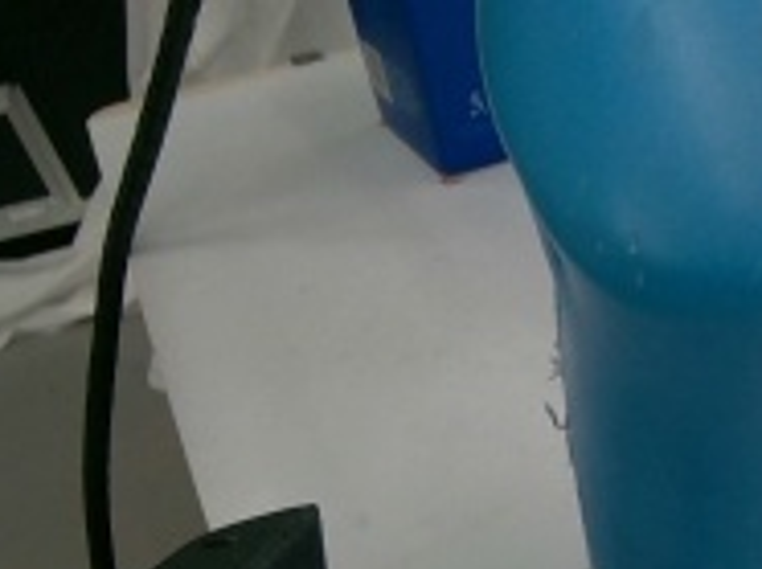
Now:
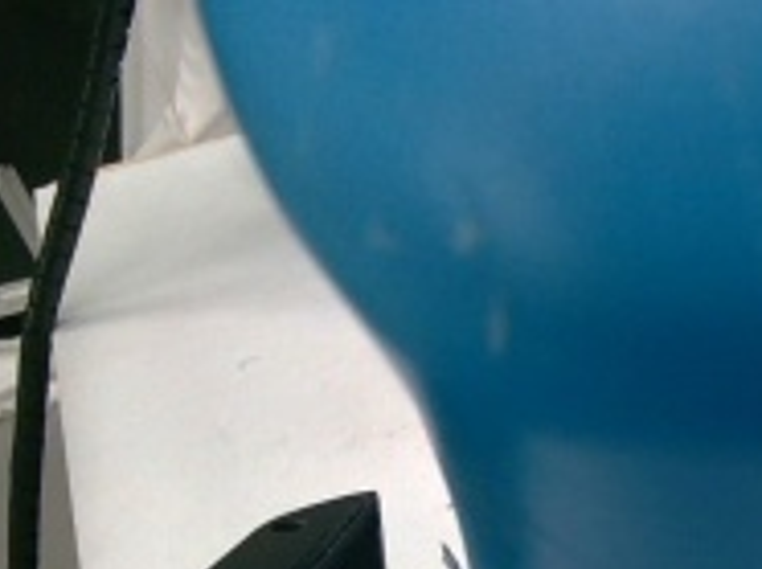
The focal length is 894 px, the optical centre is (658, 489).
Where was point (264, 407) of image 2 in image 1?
[326, 327]
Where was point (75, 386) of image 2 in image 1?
[154, 306]
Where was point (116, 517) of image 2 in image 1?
[211, 417]
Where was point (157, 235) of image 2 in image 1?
[210, 169]
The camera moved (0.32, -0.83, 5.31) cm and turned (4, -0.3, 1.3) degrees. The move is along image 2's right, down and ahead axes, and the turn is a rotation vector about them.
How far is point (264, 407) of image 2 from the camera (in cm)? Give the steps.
In image 1: (326, 327)
Lens distortion: small
With the camera's turn undone = (326, 327) rotated by (-4, 0.3, -1.3) degrees = (332, 398)
Shift in x = 332 - 264 = 68 px
Pixels from centre = 332 - 658 = -326 px
Depth = (focal length * move right - pixels from centre * move ahead) / shift = (894 * 0.32 - (-326) * 5.31) / 68 = (286.08 - (-1731.06)) / 68 = 2017.14 / 68 = 29.7 cm
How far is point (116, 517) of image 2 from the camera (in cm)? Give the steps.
In image 1: (211, 417)
Lens distortion: small
With the camera's turn undone = (211, 417) rotated by (-4, 0.3, -1.3) degrees = (217, 490)
Shift in x = 217 - 116 = 101 px
Pixels from centre = 217 - 658 = -441 px
Depth = (focal length * move right - pixels from centre * move ahead) / shift = (894 * 0.32 - (-441) * 5.31) / 101 = (286.08 - (-2341.71)) / 101 = 2627.79 / 101 = 26.0 cm
